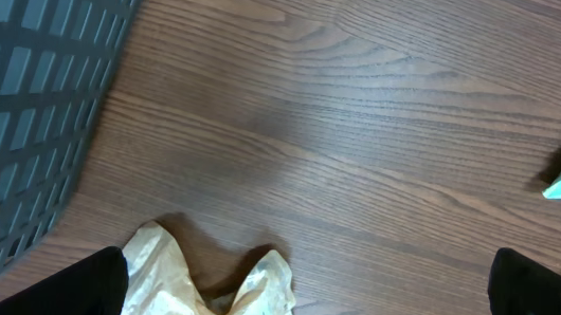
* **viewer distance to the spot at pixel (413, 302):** 38.8 centimeters
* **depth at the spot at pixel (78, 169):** 35.1 centimeters
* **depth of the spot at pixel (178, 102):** 35.0 centimeters
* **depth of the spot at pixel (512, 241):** 37.4 centimeters
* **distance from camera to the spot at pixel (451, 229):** 37.2 centimeters
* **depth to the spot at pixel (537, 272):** 7.3 centimeters
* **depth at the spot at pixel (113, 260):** 8.9 centimeters
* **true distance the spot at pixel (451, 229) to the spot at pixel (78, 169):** 39.5 centimeters
